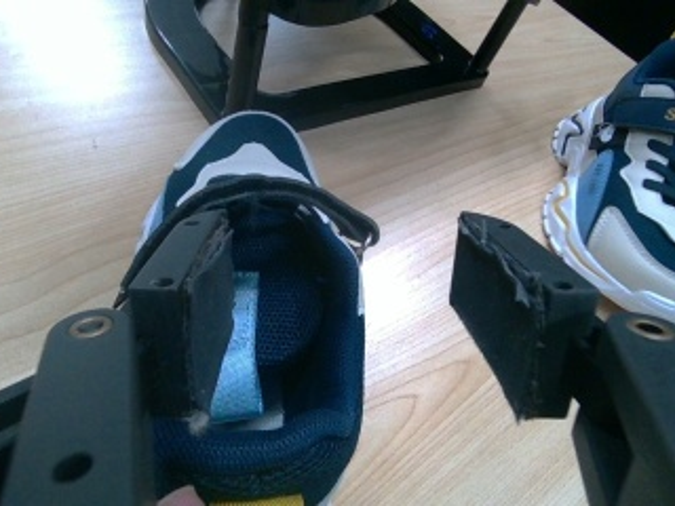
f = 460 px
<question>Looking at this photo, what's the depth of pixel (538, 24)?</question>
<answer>21.9 in.</answer>
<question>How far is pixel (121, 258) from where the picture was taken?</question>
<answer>8.6 in.</answer>
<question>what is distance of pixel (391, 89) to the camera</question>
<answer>14.0 in.</answer>
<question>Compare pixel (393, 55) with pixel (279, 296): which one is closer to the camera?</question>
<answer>Pixel (279, 296).</answer>
